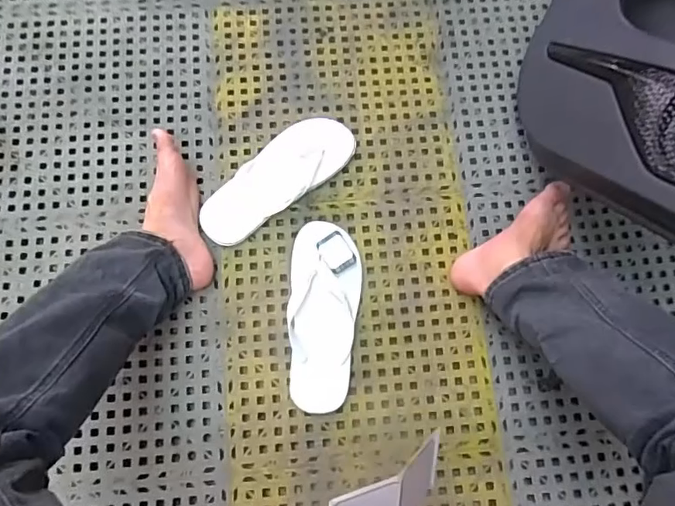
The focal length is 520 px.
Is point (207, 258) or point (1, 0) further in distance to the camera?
point (1, 0)

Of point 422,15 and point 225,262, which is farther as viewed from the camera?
point 422,15

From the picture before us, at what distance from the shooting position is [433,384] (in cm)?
77.3

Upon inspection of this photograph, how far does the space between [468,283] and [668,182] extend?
284 mm

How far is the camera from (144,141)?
85.8 centimetres

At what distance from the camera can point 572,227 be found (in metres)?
0.848

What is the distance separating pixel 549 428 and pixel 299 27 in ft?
2.561

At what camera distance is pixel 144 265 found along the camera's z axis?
2.246ft

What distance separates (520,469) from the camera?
2.448ft

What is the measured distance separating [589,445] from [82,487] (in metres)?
0.730

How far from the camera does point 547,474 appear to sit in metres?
0.745

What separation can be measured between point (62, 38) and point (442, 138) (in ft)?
2.275

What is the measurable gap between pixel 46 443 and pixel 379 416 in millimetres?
437

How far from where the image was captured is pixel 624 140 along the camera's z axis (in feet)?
2.025

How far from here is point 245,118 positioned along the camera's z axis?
2.859 feet

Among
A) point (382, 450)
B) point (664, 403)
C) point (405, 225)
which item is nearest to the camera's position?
point (664, 403)

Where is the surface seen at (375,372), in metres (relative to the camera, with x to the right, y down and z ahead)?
(0.056, 0.178, 0.769)

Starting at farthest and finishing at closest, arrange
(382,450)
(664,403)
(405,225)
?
(405,225)
(382,450)
(664,403)

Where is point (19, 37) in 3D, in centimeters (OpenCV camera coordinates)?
(-56.3, -38.2, 91.3)

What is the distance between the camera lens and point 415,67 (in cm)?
90.2

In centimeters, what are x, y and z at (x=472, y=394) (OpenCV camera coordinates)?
(20.2, 21.1, 77.0)

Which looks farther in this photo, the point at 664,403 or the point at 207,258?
the point at 207,258

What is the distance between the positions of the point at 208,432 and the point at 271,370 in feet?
0.410
